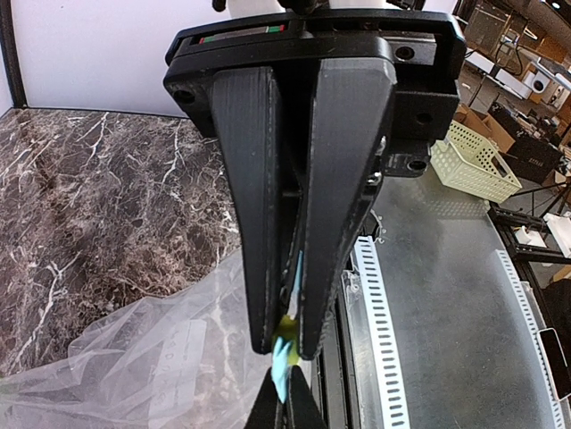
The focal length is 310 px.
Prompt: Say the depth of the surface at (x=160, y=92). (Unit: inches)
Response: The surface at (x=160, y=92) appears at a camera distance of 24.5 inches.

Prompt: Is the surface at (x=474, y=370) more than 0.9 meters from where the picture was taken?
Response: No

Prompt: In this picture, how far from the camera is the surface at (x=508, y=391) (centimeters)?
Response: From where the picture was taken, the surface at (x=508, y=391) is about 33.6 centimeters away.

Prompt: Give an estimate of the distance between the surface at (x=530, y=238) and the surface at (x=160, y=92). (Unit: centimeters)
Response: Measured point to point, the surface at (x=530, y=238) and the surface at (x=160, y=92) are 96.9 centimeters apart.

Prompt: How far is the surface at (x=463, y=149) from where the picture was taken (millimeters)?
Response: The surface at (x=463, y=149) sits 765 millimeters from the camera.

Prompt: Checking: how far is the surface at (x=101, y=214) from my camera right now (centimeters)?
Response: Along the camera's viewing axis, the surface at (x=101, y=214) is 40.3 centimeters out.

